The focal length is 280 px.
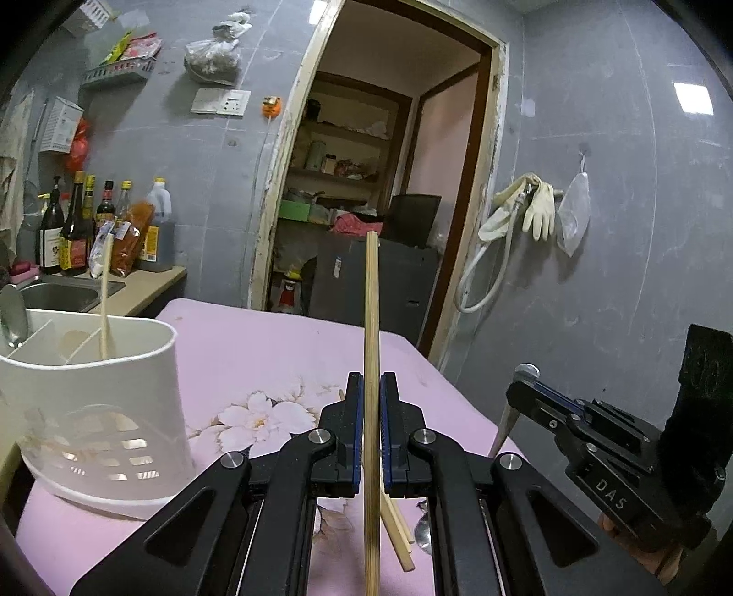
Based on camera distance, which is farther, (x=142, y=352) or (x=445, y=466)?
(x=142, y=352)

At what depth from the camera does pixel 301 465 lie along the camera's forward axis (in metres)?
0.066

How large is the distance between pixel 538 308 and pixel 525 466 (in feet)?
2.945

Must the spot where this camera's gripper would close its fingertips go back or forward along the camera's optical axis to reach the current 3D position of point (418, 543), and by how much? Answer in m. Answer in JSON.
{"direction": "forward", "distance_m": 0.022}

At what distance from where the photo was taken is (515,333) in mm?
879

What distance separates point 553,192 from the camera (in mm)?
705

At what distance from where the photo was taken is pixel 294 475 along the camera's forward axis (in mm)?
61

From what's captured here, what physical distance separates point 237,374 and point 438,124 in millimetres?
1831

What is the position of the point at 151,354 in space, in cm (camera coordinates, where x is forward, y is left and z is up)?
(10.3, 10.2, -2.1)

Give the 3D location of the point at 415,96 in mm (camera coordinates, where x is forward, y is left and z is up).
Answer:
(1754, -376, 1694)

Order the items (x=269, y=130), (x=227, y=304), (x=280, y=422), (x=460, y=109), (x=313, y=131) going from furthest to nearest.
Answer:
(x=313, y=131)
(x=460, y=109)
(x=227, y=304)
(x=269, y=130)
(x=280, y=422)

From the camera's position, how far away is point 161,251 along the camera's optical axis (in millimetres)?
583

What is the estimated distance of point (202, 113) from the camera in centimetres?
55.3

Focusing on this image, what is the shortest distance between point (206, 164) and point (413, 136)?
1.664 metres

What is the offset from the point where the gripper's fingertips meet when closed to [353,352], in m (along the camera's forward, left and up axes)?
(0.316, 0.023, -0.033)

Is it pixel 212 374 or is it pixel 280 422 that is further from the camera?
pixel 212 374

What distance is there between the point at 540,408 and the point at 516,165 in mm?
1095

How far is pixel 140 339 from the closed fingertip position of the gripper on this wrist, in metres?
0.145

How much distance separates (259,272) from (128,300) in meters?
0.427

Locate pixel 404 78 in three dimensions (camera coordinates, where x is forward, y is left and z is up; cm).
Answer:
(167.8, -29.3, 184.7)

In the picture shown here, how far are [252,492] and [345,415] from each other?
41 mm

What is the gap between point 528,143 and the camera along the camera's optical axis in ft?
2.680

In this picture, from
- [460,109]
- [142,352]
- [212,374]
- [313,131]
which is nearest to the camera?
[142,352]

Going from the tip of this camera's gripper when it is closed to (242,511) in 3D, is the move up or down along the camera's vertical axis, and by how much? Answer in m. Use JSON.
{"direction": "down", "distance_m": 0.017}

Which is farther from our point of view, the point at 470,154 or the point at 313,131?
the point at 313,131

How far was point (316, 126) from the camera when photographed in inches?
68.74

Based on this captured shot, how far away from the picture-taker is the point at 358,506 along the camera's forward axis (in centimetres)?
18.4
